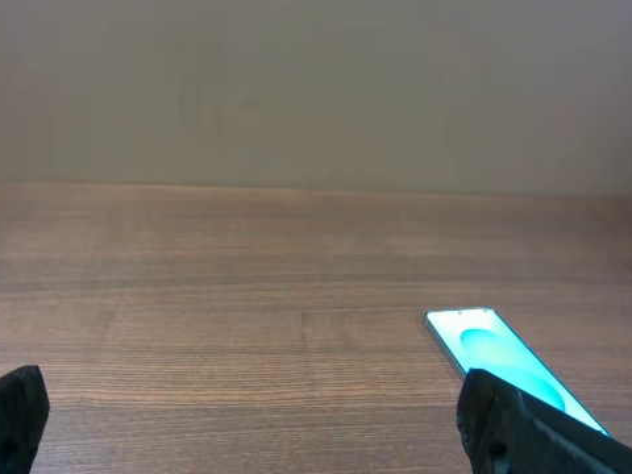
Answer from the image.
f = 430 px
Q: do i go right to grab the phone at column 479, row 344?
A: yes
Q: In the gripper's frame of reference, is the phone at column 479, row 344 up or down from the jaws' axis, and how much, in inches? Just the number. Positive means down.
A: 6.4
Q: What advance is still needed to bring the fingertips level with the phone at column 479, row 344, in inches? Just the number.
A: 8.2
